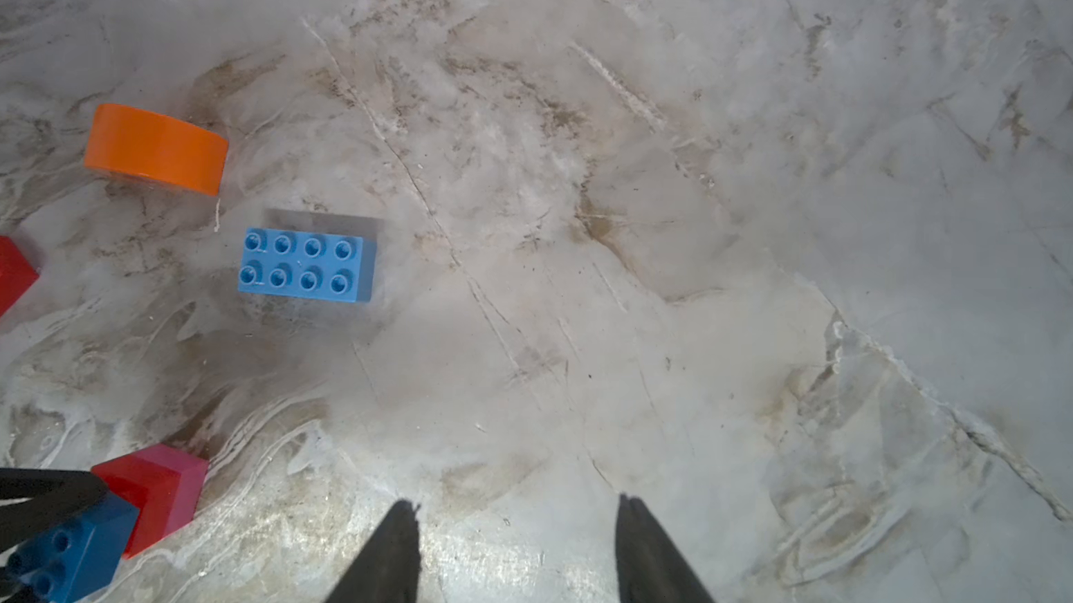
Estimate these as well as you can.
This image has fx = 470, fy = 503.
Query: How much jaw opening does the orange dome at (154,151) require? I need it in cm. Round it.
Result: 3
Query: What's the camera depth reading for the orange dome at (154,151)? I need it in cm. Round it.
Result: 24
